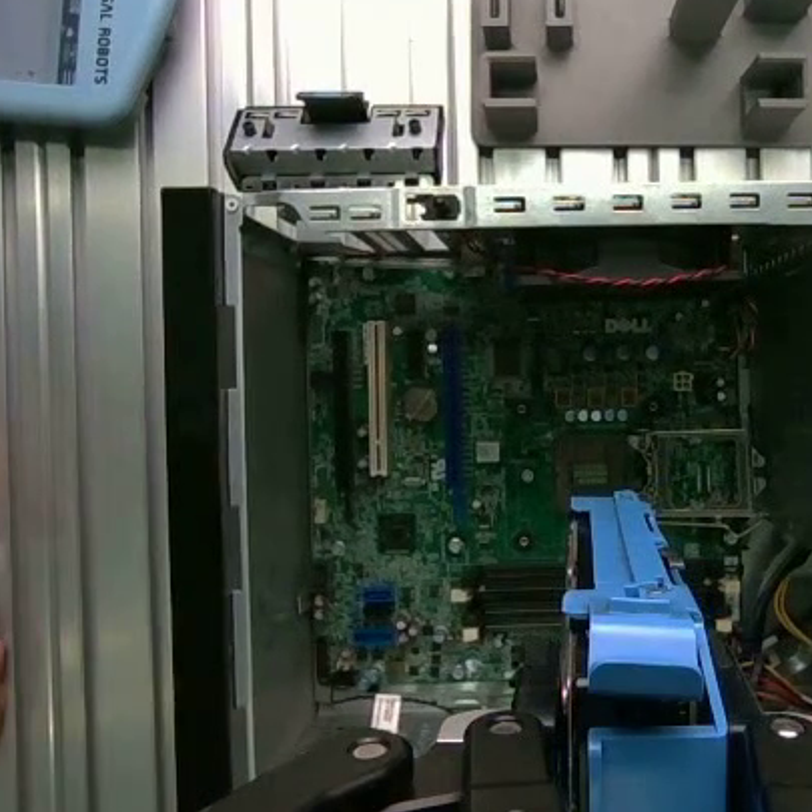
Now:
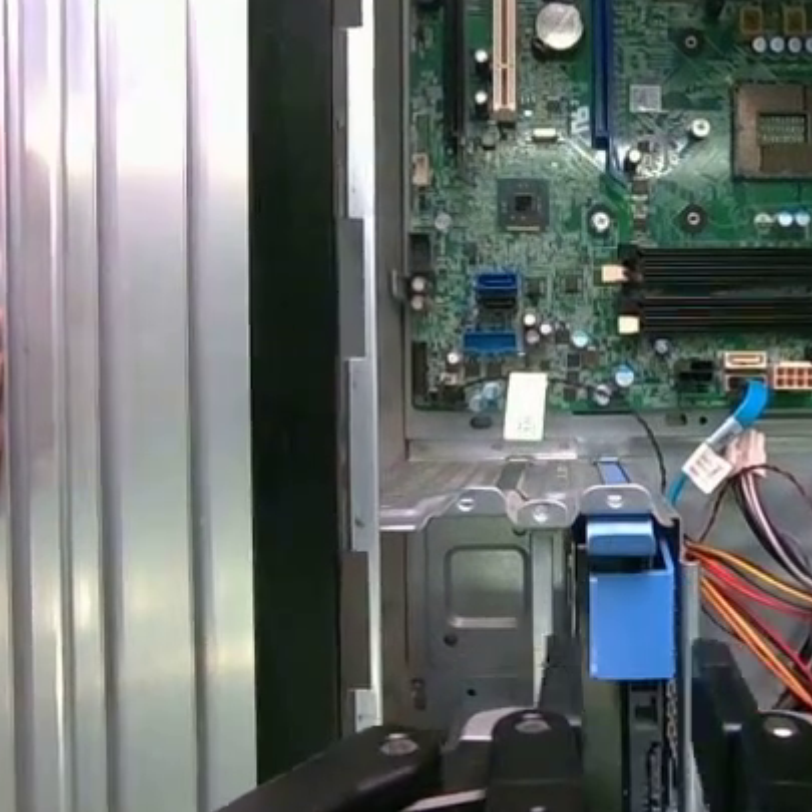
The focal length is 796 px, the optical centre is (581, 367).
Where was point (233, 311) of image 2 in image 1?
hidden
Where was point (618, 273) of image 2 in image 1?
[463, 596]
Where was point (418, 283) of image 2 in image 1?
[318, 600]
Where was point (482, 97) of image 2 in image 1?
[362, 463]
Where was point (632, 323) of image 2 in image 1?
[473, 633]
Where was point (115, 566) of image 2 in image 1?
[97, 794]
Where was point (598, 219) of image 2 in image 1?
[453, 543]
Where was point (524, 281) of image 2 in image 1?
[398, 590]
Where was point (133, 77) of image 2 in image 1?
[105, 426]
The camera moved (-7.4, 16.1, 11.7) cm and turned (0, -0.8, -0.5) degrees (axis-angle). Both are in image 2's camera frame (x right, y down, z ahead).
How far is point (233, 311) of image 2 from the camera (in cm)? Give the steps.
Match in image 1: hidden, so can't triangulate
Depth by eye ≈ 35.0 cm
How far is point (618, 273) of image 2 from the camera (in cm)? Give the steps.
Match in image 1: (463, 596)
Lens distortion: small
Without the rotation = (463, 596) rotated by (0, 0.8, 0.5) degrees = (472, 595)
Parallax in y = 595 - 273 = 322 px
Pixels from centre = 595 - 367 = 228 px
Depth = (focal length * move down - pixels from centre * move ahead) / parallax = (796 * 16.1 - 228 * 11.7) / 322 = (12815.6 - 2667.6) / 322 = 10148 / 322 = 31.5 cm
